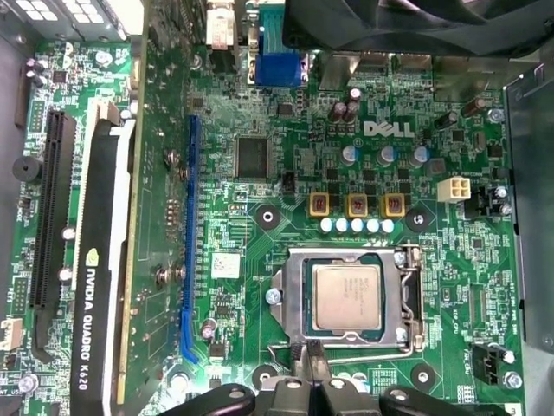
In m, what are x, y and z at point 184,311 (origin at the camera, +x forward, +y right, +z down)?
(0.146, -0.040, 0.043)

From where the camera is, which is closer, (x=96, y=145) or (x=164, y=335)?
(x=96, y=145)

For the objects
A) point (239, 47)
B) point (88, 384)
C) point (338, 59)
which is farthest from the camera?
point (239, 47)

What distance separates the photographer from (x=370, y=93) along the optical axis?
6.91 inches

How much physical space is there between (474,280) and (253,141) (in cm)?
12.8

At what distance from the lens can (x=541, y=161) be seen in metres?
0.165

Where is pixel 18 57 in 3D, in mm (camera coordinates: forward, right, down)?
(163, -125, -74)

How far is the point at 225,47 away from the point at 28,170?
104mm

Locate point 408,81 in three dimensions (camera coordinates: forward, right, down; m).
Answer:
(0.177, 0.068, -0.068)

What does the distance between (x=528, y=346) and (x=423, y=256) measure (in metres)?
0.075

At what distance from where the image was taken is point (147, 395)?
11.6 centimetres

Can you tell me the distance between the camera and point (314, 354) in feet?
0.447

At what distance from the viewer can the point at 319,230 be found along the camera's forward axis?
165mm

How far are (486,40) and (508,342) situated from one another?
5.40 inches

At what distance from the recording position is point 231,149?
0.551 feet

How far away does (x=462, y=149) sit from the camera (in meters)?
0.174

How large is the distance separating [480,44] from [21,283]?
21.3 centimetres

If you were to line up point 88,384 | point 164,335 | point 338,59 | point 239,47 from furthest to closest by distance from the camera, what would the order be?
point 239,47 > point 338,59 > point 164,335 > point 88,384

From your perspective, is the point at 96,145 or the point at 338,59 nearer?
the point at 96,145

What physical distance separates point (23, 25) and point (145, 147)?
12.2 cm

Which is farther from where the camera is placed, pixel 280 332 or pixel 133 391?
pixel 280 332

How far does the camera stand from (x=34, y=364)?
0.151 m

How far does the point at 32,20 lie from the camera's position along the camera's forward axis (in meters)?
0.157
